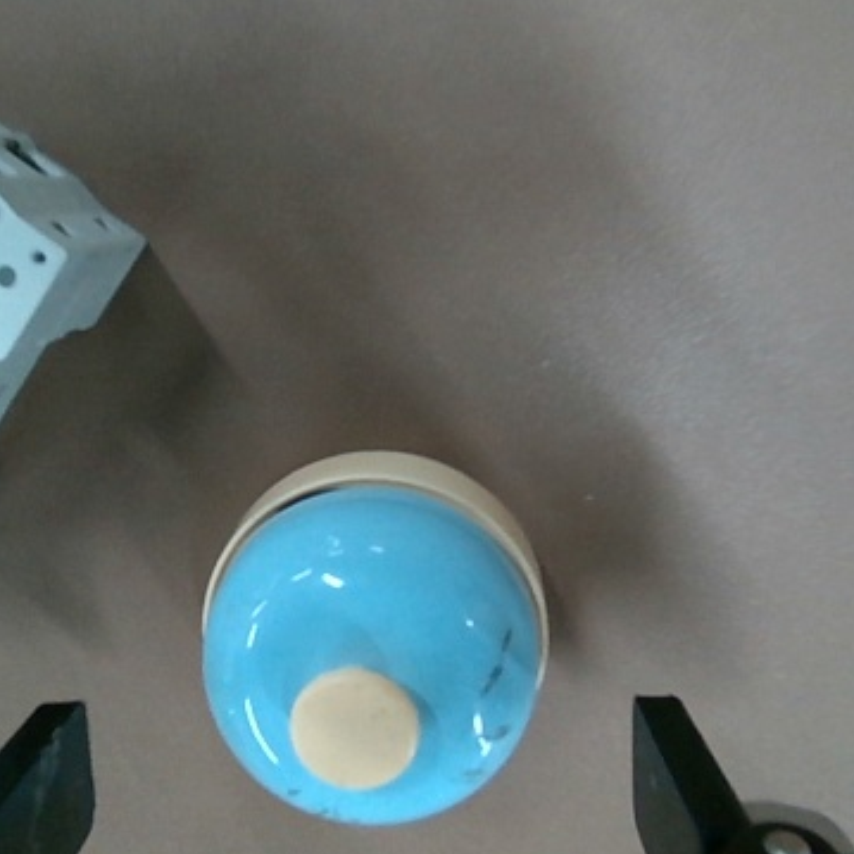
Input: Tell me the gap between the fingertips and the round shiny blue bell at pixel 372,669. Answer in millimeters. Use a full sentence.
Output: The Euclidean distance from the gripper fingertips to the round shiny blue bell at pixel 372,669 is 27 millimeters.
